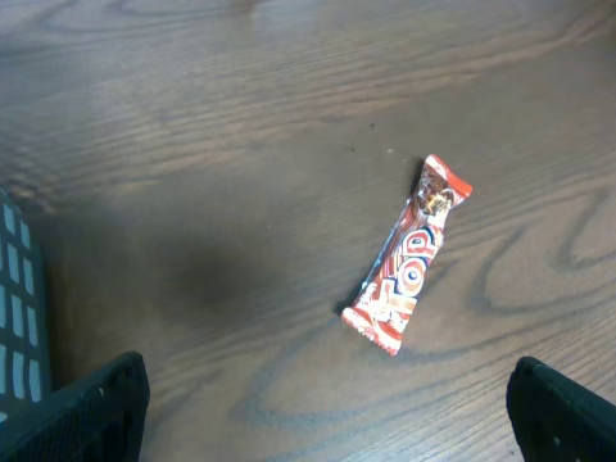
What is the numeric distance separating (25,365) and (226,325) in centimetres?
13.0

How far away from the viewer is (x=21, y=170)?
0.384 m

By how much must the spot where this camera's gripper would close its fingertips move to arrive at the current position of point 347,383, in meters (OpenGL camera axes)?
(0.026, -0.083, -0.224)

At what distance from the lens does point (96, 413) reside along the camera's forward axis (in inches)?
3.04

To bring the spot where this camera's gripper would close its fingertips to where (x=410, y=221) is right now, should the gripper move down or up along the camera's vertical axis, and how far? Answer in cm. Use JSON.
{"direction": "up", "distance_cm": 4.3}

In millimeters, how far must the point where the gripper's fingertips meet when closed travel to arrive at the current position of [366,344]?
248

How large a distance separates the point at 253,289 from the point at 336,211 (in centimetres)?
10.4

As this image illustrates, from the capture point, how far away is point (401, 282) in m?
0.351

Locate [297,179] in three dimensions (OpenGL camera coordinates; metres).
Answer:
(-0.010, 0.049, -0.396)

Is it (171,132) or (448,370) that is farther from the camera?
(171,132)

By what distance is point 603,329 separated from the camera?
0.351 m

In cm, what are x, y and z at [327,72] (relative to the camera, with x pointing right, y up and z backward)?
(2.2, 17.5, -45.8)

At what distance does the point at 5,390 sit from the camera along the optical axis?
0.739 ft

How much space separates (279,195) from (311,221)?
3.9 cm

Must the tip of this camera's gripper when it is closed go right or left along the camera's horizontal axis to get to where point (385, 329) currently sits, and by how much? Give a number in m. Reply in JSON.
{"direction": "right", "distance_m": 0.059}

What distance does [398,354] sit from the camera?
1.085 ft

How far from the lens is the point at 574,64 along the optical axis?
49.2 centimetres

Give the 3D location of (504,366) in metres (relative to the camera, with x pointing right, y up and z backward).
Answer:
(0.162, -0.111, -0.332)

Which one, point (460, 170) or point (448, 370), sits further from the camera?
point (460, 170)

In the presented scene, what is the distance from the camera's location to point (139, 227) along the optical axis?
0.365 meters

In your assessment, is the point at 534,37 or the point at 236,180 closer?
the point at 236,180

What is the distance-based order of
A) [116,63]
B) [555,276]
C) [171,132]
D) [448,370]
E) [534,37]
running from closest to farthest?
[448,370] → [555,276] → [171,132] → [116,63] → [534,37]

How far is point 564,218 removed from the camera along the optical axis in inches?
15.61

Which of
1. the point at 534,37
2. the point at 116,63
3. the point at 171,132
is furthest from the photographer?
the point at 534,37

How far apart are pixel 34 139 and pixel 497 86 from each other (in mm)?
484

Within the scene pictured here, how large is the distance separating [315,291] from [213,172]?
0.485 ft

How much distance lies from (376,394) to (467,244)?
160mm
